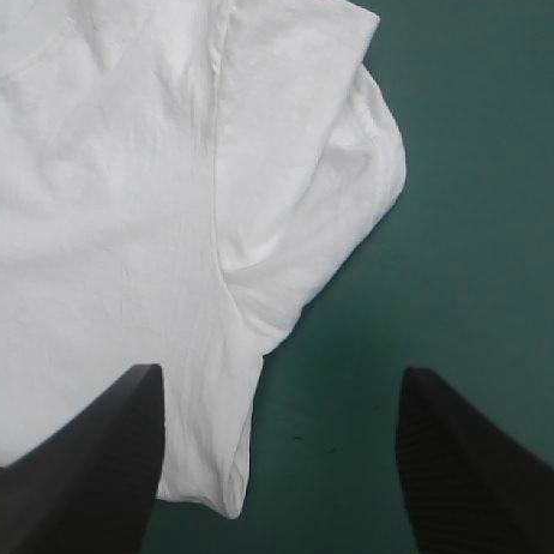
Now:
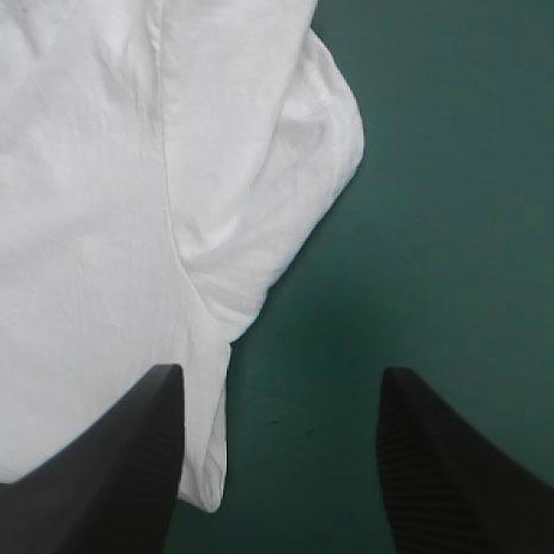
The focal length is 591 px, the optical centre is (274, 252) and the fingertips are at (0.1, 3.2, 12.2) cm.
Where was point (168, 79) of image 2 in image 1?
[224, 101]
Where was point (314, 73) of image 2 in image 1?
[362, 105]
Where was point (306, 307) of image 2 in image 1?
[338, 328]
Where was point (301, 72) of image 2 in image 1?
[350, 103]
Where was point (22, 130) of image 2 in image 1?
[81, 139]
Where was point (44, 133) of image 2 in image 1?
[102, 144]
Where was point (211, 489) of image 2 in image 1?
[234, 497]
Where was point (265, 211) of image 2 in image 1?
[306, 232]
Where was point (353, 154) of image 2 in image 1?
[395, 184]
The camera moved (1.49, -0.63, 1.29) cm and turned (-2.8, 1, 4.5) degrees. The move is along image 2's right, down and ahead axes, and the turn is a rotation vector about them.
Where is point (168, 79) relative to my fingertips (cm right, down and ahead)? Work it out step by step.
Match in image 1: (224, 101)
Lens distortion: small
Without the rotation = (224, 101) rotated by (2.8, -1, -4.5) degrees = (200, 74)
Shift in x = 200 − 168 = 32 px
Pixels from centre = 200 − 274 = -74 px
Depth = (focal length × move right − pixels from centre × move ahead) / shift = (591 × 1.49 − (-74) × 1.29) / 32 = (880.59 − (-95.46)) / 32 = 976.05 / 32 = 30.5 cm
Right of the camera = (x − centre x) × depth / focal length = (168 − 274) × 30.5 / 591 = -5.5 cm
Down from the camera = (y − centre y) × depth / focal length = (79 − 252) × 30.5 / 591 = -8.9 cm
From the fingertips = (right, down, depth) − fingertips = (-5.5, -8.9, 30.5) − (0.1, 3.2, 12.2) = (-5.6, -12.1, 18.3) cm
Between the fingers? no
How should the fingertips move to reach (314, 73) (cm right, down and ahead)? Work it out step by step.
Match in image 1: (362, 105)
Lens distortion: small
Without the rotation = (362, 105) rotated by (2.8, -1, -4.5) degrees = (340, 68)
Shift in x = 340 − 314 = 26 px
Pixels from centre = 340 − 274 = 66 px
Depth = (focal length × move right − pixels from centre × move ahead) / shift = (591 × 1.49 − 66 × 1.29) / 26 = (880.59 − 85.14) / 26 = 795.45 / 26 = 30.6 cm
Right of the camera = (x − centre x) × depth / focal length = (314 − 274) × 30.6 / 591 = 2.1 cm
Down from the camera = (y − centre y) × depth / focal length = (73 − 252) × 30.6 / 591 = -9.3 cm
From the fingertips = (right, down, depth) − fingertips = (2.1, -9.3, 30.6) − (0.1, 3.2, 12.2) = (2.0, -12.5, 18.4) cm
Between the fingers? no
